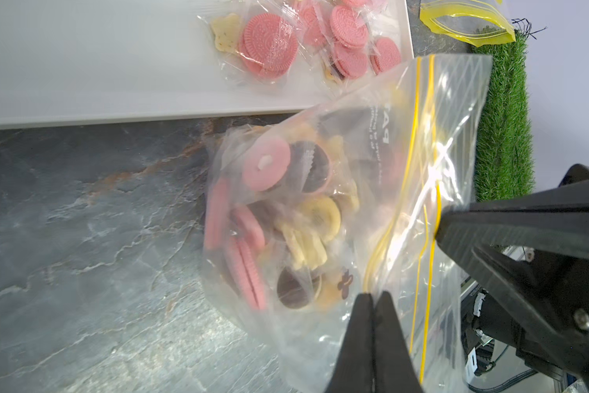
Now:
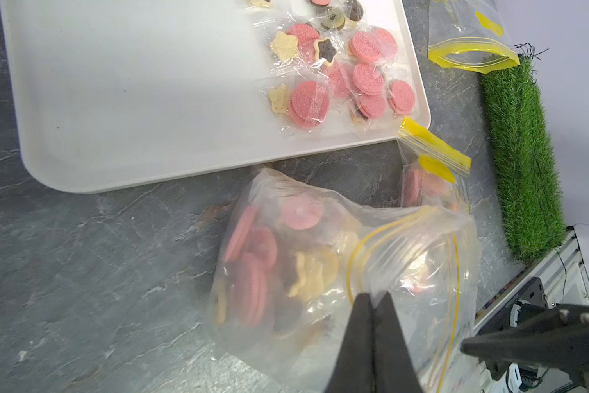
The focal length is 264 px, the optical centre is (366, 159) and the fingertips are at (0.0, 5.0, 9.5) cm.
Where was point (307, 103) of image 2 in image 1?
[267, 44]
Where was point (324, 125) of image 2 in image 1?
[288, 78]
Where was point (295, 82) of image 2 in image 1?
[250, 12]
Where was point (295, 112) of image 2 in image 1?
[249, 54]
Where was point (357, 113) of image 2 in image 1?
[331, 69]
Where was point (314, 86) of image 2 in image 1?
[277, 22]
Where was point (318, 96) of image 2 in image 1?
[282, 36]
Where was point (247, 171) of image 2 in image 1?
[174, 127]
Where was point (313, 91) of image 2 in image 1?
[275, 28]
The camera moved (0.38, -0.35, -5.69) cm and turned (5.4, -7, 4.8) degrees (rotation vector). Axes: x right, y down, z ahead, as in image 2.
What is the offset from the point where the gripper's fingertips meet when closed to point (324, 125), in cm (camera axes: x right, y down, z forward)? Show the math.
Same point in image 1: (288, 78)
Lens distortion: small, but non-square pixels can throw off triangulation
Estimated depth ≈ 31.2 cm
Right of the camera ≈ -4.9 cm
Down from the camera ≈ -3.7 cm
From the fingertips = (right, down, depth) - fingertips = (-4.9, -3.7, 31.2) - (0.0, 5.0, 9.5) = (-4.9, -8.7, 21.7) cm
Would closing now pinch that exact spot? no
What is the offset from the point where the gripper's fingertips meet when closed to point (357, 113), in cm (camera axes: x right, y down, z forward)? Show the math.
Same point in image 1: (331, 69)
Lens distortion: small, but non-square pixels can throw off triangulation
Estimated depth ≈ 33.4 cm
Right of the camera ≈ -1.2 cm
Down from the camera ≈ -5.4 cm
From the fingertips = (right, down, depth) - fingertips = (-1.2, -5.4, 33.4) - (0.0, 5.0, 9.5) = (-1.2, -10.4, 23.9) cm
Would closing now pinch that exact spot? no
